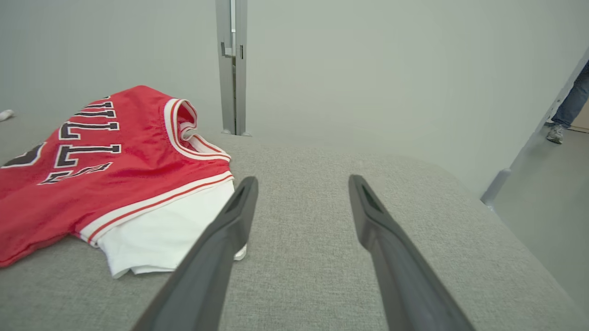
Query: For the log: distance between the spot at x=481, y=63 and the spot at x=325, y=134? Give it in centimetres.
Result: 49.0
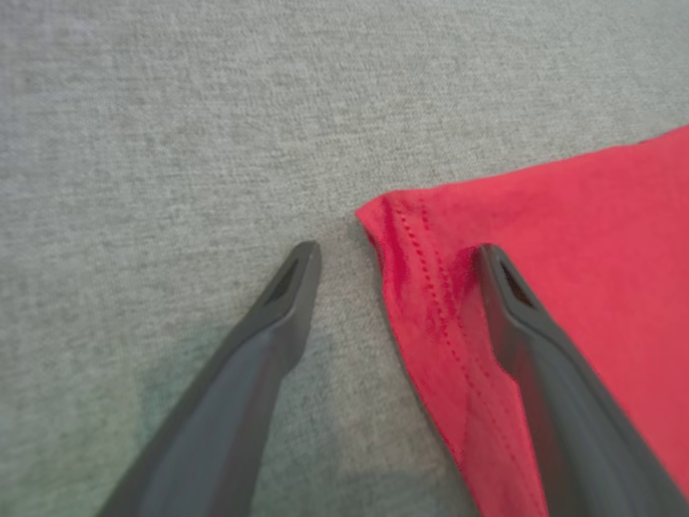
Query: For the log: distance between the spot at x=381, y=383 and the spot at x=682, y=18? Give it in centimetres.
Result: 25.6
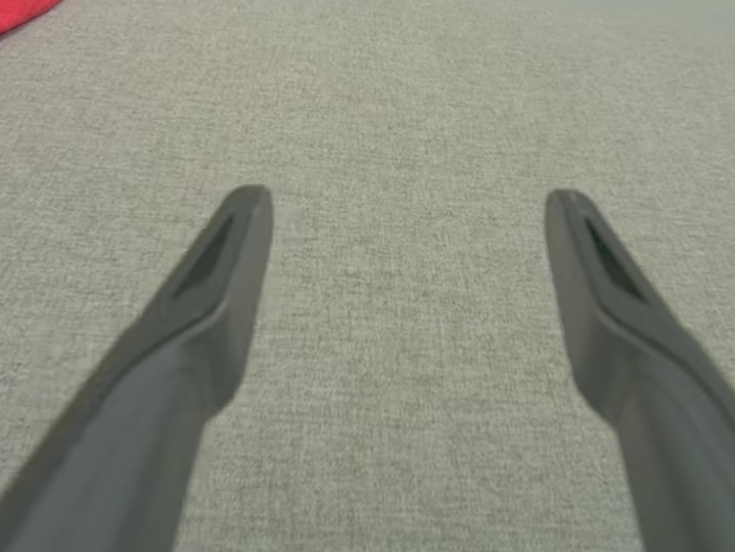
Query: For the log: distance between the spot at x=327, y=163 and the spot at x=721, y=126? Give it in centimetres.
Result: 19.9
